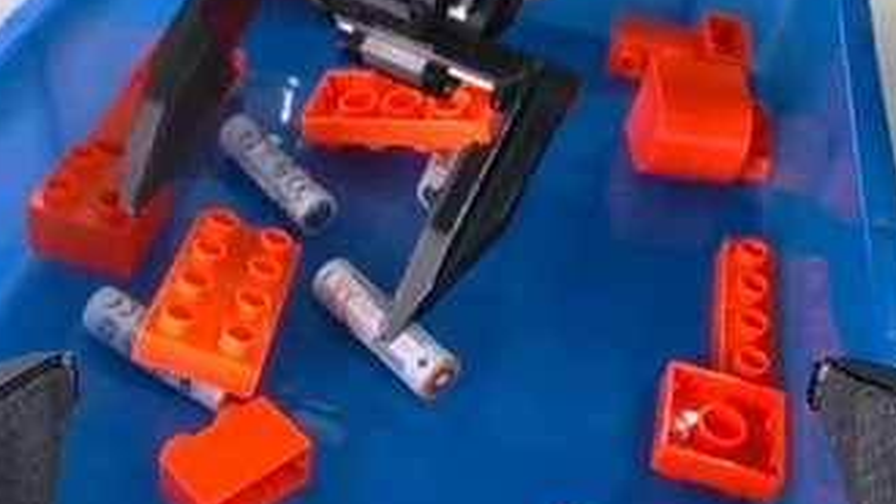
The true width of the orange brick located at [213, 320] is 3 centimeters.
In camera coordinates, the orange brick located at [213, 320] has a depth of 27 centimeters.
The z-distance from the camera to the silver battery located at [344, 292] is 29 centimeters.
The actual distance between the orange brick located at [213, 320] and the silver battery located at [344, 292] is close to 4 centimeters.
